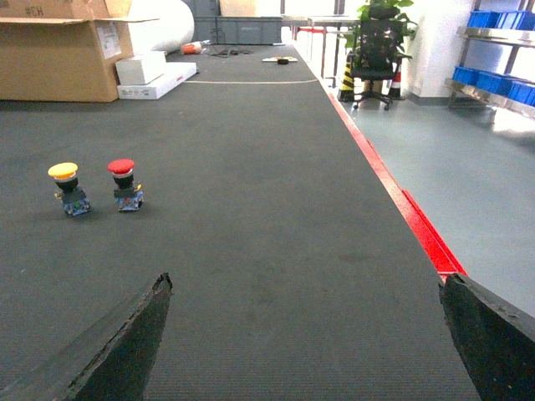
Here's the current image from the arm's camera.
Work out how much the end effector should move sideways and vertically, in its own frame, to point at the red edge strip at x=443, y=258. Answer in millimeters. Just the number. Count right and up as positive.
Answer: 218, -217
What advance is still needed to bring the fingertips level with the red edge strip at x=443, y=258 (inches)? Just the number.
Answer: 11
